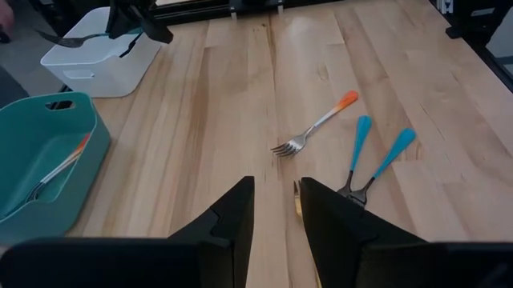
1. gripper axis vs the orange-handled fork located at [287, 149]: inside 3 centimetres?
no
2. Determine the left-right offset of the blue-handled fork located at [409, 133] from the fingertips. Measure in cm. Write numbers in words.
nineteen centimetres to the right
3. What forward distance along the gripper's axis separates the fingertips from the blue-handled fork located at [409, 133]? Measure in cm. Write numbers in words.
twenty-four centimetres
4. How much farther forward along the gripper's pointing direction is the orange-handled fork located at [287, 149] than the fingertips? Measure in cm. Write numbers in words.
twenty-four centimetres
